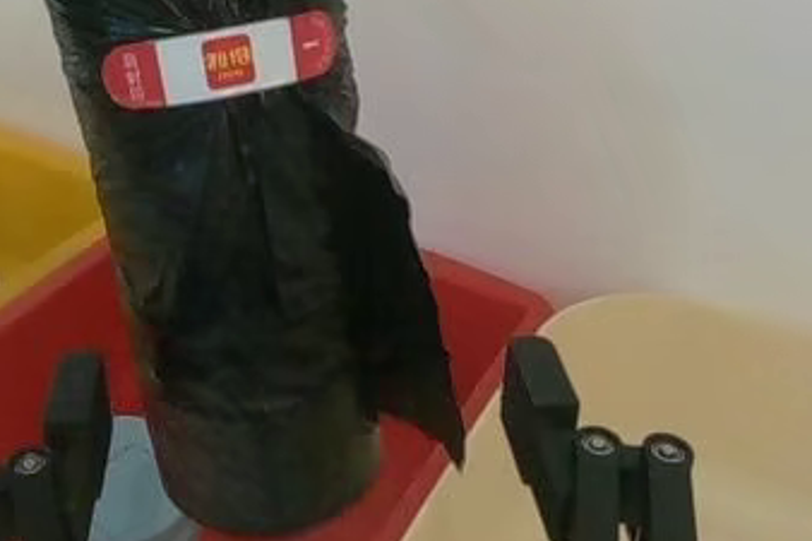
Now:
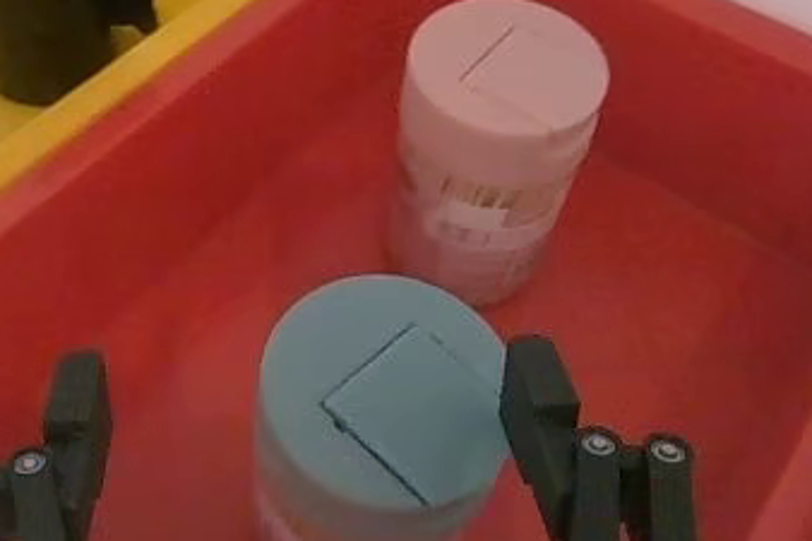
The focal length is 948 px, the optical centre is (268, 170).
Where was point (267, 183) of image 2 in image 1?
hidden
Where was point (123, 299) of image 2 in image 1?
out of view
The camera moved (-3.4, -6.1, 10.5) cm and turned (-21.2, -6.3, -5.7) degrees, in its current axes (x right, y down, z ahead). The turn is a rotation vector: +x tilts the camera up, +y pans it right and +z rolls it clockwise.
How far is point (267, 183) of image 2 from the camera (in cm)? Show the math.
Match in image 1: hidden, so can't triangulate
Depth ≈ 30.5 cm
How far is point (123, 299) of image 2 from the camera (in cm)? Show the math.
Match in image 1: out of view, so can't triangulate
Depth ≈ 27.3 cm
